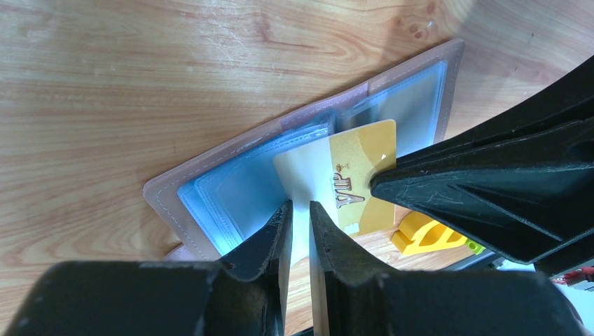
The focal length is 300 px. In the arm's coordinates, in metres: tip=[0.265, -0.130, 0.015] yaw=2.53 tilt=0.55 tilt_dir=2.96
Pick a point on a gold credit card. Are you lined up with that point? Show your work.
Gold credit card: pixel (364, 164)
Going straight down, the gripper lands at: (290, 193)
Gap right in the picture ≈ 0.030 m
Gap up in the picture ≈ 0.021 m
Picture right, in the arm's axes = (cos(yaw), sin(yaw)) = (cos(2.53), sin(2.53)) = (-0.819, 0.574)
Picture up, in the arm's axes = (-sin(yaw), cos(yaw)) = (-0.574, -0.819)
Move = gap right × picture right + gap up × picture up = 0.030 × (-0.819, 0.574) + 0.021 × (-0.574, -0.819) = (-0.037, 0.000) m
New position = tip + move = (0.265, -0.130) + (-0.037, 0.000) = (0.228, -0.130) m
Distance to move = √((-0.037)² + 0.000²) = 0.037 m
Lined up (within 0.02 m)? 0.037 ≥ 0.02, so no
